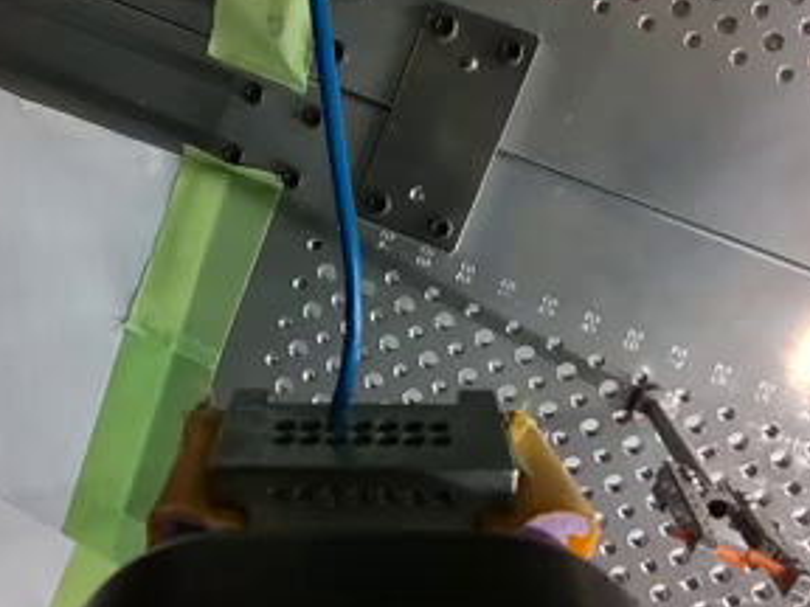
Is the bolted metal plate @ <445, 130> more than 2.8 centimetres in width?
Yes
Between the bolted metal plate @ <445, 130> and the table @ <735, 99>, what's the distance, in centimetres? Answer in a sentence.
The distance from the bolted metal plate @ <445, 130> to the table @ <735, 99> is 12.1 centimetres.
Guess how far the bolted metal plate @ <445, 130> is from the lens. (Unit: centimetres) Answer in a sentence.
The z-distance from the camera to the bolted metal plate @ <445, 130> is 37.6 centimetres.
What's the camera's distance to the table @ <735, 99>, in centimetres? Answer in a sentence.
Relative to the camera, the table @ <735, 99> sits at a depth of 35.7 centimetres.
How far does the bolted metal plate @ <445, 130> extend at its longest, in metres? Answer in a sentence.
A ruler laid along the bolted metal plate @ <445, 130> would read about 0.099 metres.
